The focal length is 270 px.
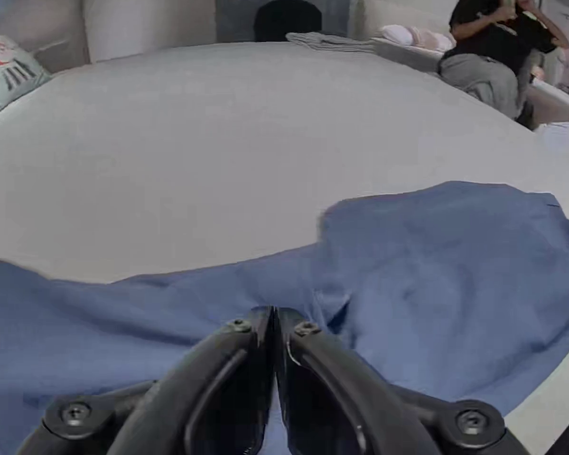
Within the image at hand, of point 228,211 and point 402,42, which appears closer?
point 228,211

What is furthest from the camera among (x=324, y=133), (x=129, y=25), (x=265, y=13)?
(x=129, y=25)

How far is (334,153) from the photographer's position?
262 mm

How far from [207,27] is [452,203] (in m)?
2.893

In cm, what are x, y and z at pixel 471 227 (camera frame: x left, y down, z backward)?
(-15.1, 0.4, -18.6)

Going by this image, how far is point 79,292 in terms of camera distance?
130mm

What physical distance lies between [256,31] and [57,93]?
1.545 m

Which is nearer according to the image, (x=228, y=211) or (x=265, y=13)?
(x=228, y=211)

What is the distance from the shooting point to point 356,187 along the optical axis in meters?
0.222

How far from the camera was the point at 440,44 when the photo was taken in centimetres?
213.5

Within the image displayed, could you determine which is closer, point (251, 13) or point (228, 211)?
point (228, 211)

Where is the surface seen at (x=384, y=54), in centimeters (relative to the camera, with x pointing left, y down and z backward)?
(-99.2, -166.9, -215.0)

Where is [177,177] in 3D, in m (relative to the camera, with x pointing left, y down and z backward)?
(0.095, -0.042, -0.222)

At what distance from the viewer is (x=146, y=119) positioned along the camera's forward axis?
322mm

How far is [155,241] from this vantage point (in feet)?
0.558

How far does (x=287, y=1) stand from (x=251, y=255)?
6.987ft

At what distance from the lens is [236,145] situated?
0.267m

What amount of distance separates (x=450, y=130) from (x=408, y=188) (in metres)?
0.215

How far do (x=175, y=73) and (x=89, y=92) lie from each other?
22.3 cm

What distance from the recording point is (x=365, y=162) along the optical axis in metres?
0.253

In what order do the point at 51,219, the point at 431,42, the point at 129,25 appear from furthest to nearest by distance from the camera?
the point at 431,42 → the point at 129,25 → the point at 51,219

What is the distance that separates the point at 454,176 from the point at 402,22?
3.185 meters

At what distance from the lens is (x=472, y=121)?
15.70 inches
